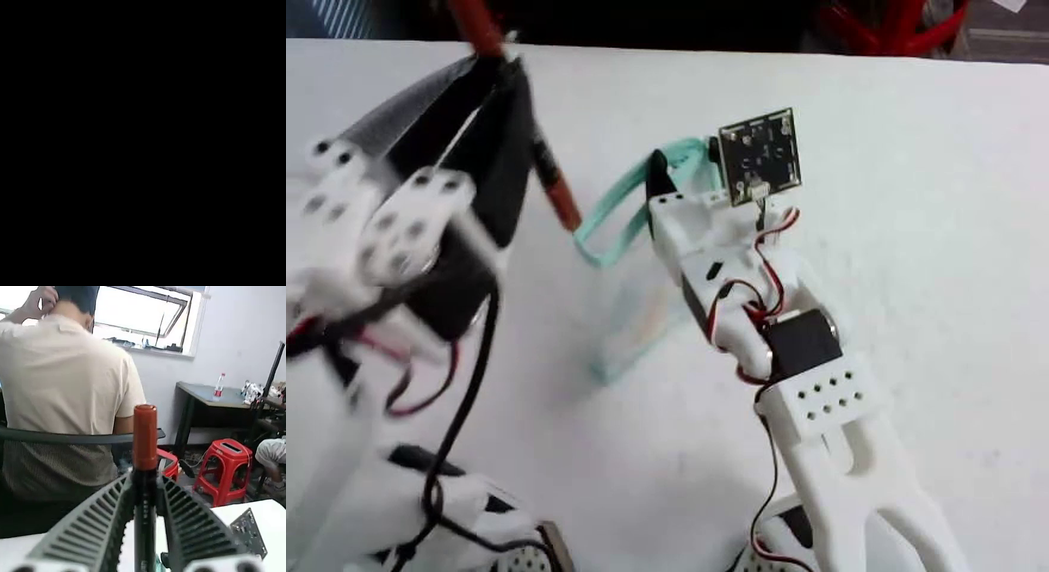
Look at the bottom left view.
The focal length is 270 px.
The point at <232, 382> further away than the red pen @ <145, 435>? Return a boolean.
true
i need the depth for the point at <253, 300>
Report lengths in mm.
approx. 2306 millimeters
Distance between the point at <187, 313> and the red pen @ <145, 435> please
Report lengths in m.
approx. 2.351 meters
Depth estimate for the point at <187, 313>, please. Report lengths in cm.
approx. 222.2 centimeters
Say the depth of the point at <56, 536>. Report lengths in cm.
approx. 9.1 centimeters
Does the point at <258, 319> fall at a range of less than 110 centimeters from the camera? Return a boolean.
false
